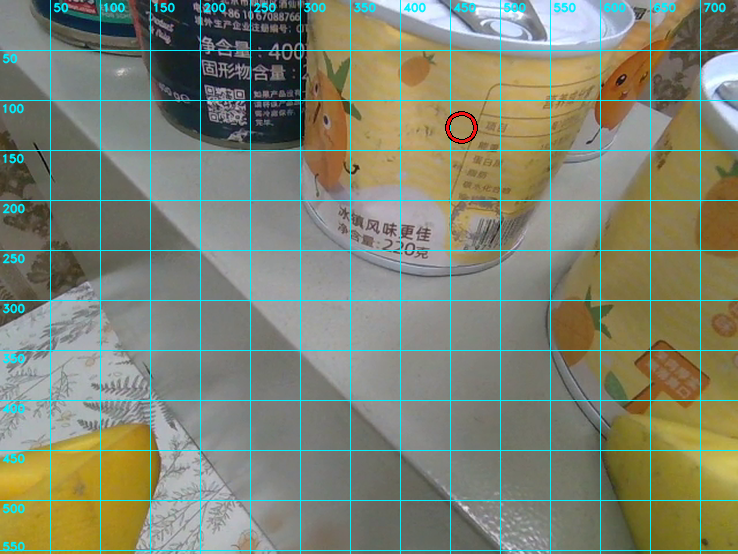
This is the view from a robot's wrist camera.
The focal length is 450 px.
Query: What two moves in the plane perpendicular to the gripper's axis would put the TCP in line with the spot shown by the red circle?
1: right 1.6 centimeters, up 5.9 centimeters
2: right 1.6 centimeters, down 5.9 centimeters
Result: 1
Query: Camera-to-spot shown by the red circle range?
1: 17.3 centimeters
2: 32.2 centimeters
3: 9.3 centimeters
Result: 3
